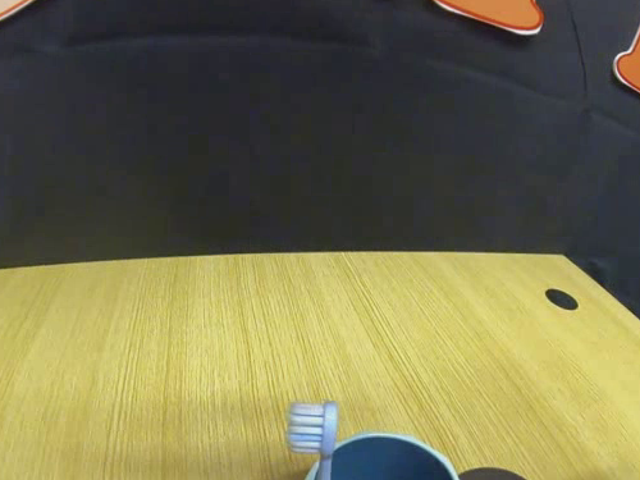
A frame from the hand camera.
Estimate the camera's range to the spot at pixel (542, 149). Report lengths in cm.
51.5 cm
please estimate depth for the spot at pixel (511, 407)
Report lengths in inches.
12.9 in
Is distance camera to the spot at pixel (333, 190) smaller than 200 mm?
no
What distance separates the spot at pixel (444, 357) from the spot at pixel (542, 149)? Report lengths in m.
0.374 m
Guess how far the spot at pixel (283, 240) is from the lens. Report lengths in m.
0.517 m
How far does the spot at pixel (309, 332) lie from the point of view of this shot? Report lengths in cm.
40.7 cm
